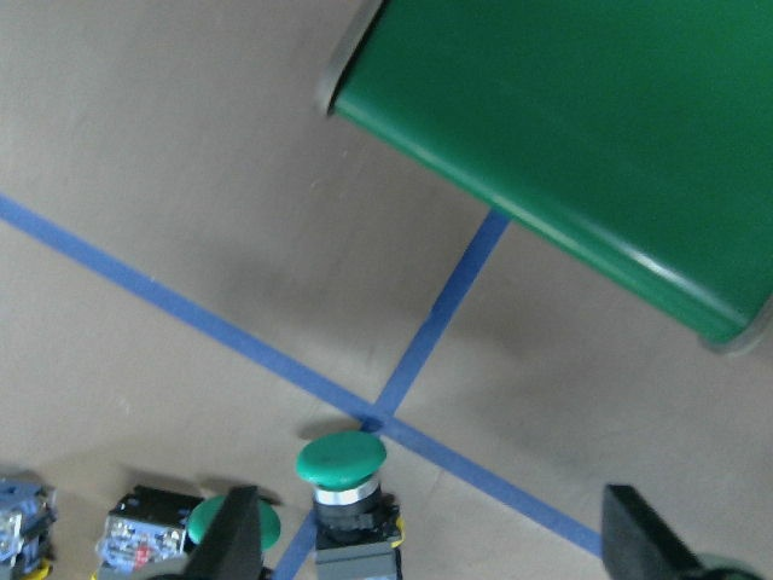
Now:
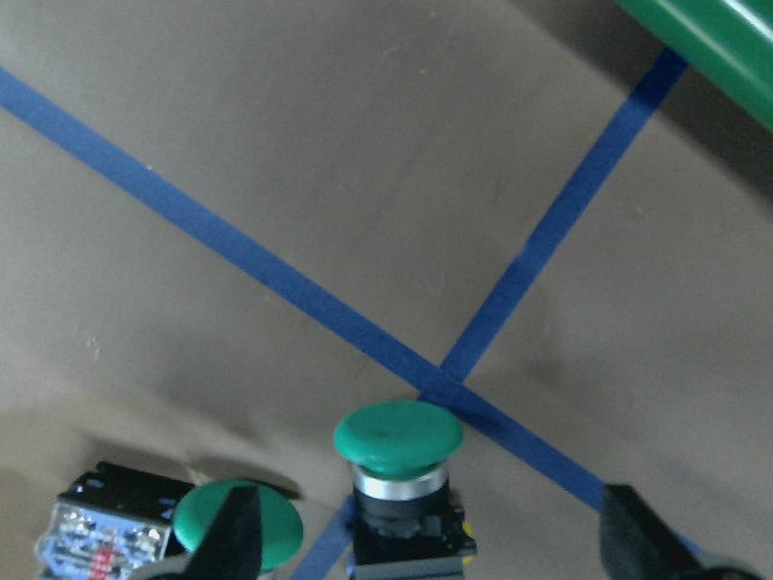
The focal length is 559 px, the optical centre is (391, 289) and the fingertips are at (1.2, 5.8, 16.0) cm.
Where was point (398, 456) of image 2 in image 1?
[338, 474]
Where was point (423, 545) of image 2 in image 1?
[362, 535]
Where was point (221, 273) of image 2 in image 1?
[210, 348]
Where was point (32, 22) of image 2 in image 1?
[63, 187]
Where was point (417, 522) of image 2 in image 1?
[354, 519]
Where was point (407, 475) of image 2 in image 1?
[347, 486]
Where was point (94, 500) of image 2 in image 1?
[133, 513]
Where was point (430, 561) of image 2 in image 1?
[369, 545]
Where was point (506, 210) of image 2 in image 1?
[413, 289]
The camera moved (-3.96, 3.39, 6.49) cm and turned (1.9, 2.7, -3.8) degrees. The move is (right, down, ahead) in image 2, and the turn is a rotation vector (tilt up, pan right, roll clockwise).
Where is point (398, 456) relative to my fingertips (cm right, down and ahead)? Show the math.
Same point in image 1: (338, 474)
Lens distortion: small
With the camera's turn undone = (338, 474) rotated by (-1.9, -2.7, 3.8) degrees = (298, 491)
Parallax in x = 298 - 398 = -100 px
Pixels from centre = 298 - 391 = -93 px
Depth = (focal length · move right - pixels from centre · move ahead) / parallax = (559 · (-3.96) - (-93) · 6.49) / (-100) = (-2213.64 - (-603.57)) / (-100) = -1610.07 / (-100) = 16.1 cm
Right of the camera = (x - centre x) · depth / focal length = (398 - 391) · 16.1 / 559 = 0.2 cm
Down from the camera = (y - centre y) · depth / focal length = (456 - 289) · 16.1 / 559 = 4.8 cm
Offset = (right, down, depth) - fingertips = (0.2, 4.8, 16.1) - (1.2, 5.8, 16.0) = (-1.0, -1.0, 0.1) cm
Would closing now pinch that exact spot? maybe
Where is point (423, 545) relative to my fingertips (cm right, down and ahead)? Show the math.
Same point in image 1: (362, 535)
Lens distortion: small
With the camera's turn undone = (362, 535) rotated by (-1.9, -2.7, 3.8) degrees = (318, 555)
Parallax in x = 318 - 423 = -105 px
Pixels from centre = 318 - 391 = -73 px
Depth = (focal length · move right - pixels from centre · move ahead) / parallax = (559 · (-3.96) - (-73) · 6.49) / (-105) = (-2213.64 - (-473.77)) / (-105) = -1739.87 / (-105) = 16.6 cm
Right of the camera = (x - centre x) · depth / focal length = (423 - 391) · 16.6 / 559 = 1.0 cm
Down from the camera = (y - centre y) · depth / focal length = (545 - 289) · 16.6 / 559 = 7.6 cm
Offset = (right, down, depth) - fingertips = (1.0, 7.6, 16.6) - (1.2, 5.8, 16.0) = (-0.2, 1.8, 0.6) cm
Would closing now pinch that exact spot? no
